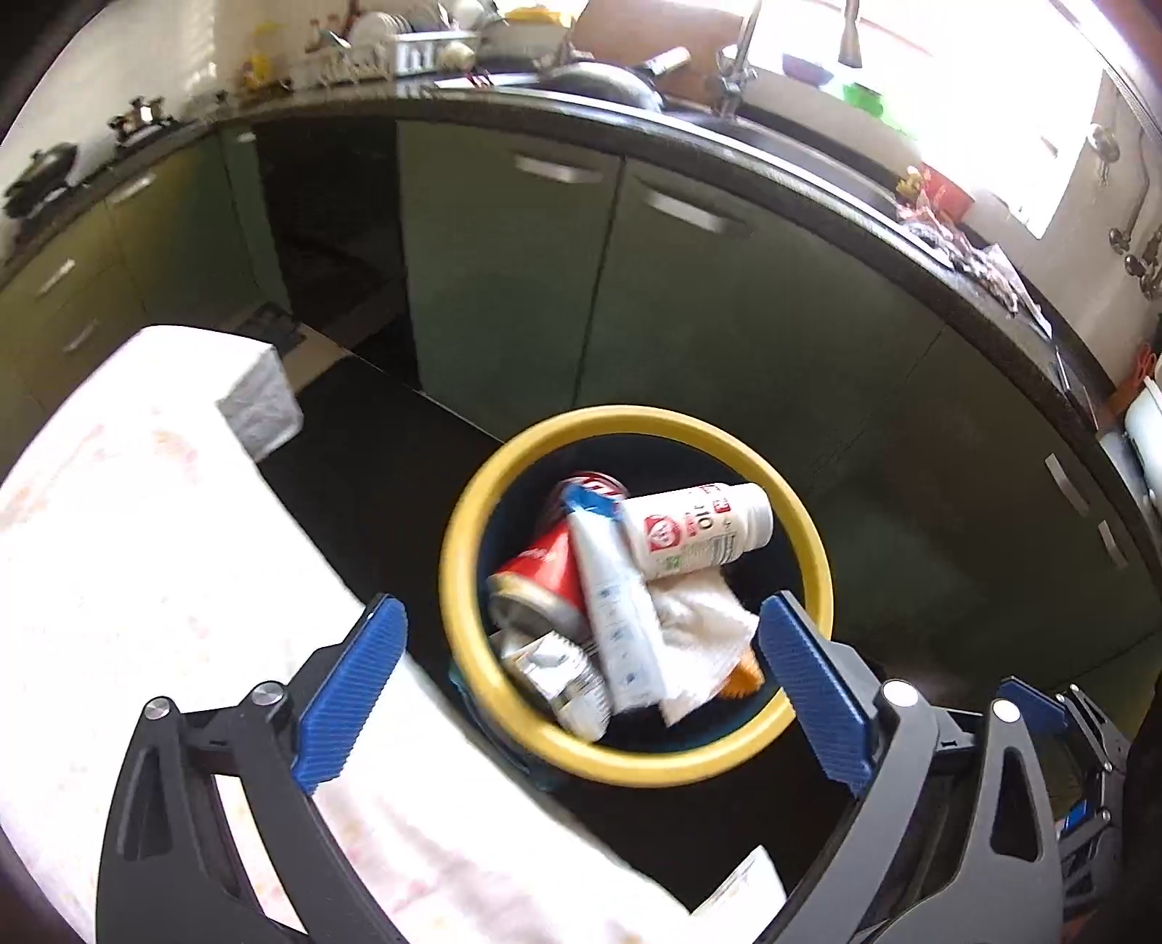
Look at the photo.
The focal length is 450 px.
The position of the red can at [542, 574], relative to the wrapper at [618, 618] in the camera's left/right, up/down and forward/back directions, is 1.5 inches to the left, 0.7 inches up and 0.9 inches forward.
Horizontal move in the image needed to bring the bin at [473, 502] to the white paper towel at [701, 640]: right.
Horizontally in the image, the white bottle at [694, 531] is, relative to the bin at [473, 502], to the right.
